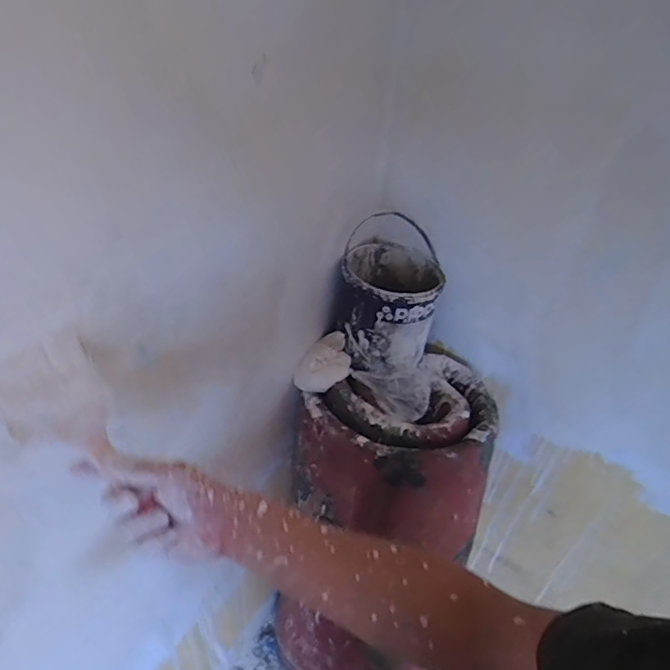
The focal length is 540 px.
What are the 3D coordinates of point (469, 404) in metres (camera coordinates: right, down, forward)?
(0.243, 0.125, 0.970)

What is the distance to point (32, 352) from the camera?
1.593 feet

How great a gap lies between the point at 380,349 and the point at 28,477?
585mm

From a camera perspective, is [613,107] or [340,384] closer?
[613,107]

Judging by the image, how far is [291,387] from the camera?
3.246ft

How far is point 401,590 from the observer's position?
0.432m

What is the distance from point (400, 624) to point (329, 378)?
1.831 feet

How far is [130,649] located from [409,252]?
0.829 m

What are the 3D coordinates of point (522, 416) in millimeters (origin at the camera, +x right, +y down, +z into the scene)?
(386, 168, 1109)

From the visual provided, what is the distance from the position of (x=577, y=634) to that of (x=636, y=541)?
89.6 centimetres

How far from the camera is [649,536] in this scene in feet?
3.489

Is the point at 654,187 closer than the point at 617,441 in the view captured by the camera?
Yes

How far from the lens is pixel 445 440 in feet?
2.864

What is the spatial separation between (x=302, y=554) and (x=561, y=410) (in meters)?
0.767

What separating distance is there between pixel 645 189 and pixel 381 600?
45.1 centimetres

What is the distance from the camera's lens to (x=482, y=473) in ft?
3.052

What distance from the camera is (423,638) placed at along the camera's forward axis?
0.424 metres

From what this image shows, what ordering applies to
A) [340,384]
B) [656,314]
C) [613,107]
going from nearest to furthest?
[613,107], [656,314], [340,384]

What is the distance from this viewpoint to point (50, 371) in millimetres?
492

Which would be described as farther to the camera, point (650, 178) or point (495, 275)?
point (495, 275)

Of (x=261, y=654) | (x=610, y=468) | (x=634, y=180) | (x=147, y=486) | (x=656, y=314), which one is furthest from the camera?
(x=261, y=654)

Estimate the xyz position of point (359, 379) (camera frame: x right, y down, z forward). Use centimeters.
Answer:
(4.4, 8.1, 97.6)

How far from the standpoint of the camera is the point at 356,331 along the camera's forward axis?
96.3cm
